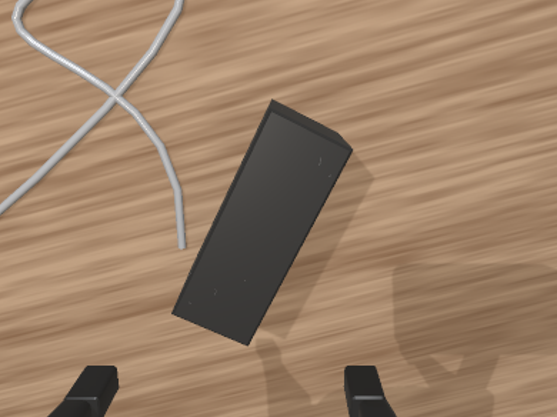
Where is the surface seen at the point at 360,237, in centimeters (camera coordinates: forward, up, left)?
(30.2, -1.8, -4.9)

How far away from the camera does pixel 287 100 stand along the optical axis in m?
0.281

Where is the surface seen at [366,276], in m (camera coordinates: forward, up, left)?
(0.308, -0.042, -0.054)

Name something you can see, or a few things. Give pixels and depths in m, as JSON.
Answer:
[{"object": "block", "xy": [262, 223], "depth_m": 0.231}]

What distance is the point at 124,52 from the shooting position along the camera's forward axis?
0.900 ft

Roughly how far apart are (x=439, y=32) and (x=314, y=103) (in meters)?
0.076

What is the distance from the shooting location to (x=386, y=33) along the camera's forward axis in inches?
10.69

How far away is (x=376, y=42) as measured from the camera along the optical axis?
0.894 ft

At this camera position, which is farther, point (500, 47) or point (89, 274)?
point (89, 274)

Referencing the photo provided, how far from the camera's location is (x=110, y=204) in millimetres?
297

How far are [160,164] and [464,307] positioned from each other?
206 millimetres

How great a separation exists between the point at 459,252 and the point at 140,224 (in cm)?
19.2

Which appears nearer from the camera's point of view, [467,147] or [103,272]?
[467,147]

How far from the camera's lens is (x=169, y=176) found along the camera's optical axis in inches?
11.32

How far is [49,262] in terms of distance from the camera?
306 millimetres

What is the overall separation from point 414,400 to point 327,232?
134 mm

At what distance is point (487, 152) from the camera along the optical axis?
288mm
